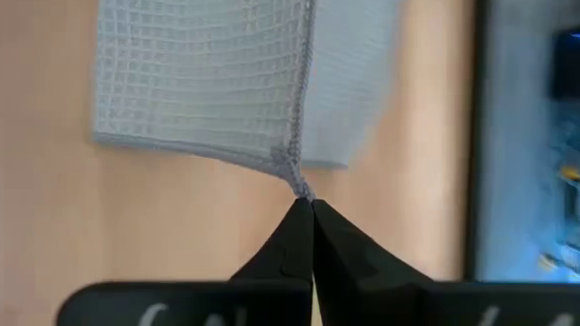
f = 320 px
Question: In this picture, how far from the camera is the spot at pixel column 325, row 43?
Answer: 26.3 cm

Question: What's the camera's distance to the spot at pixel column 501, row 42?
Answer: 38.1 cm

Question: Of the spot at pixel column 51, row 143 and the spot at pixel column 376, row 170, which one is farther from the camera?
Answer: the spot at pixel column 376, row 170

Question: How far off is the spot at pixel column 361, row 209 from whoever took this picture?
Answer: 30.0 cm

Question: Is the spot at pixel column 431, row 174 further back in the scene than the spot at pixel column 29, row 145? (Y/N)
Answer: Y

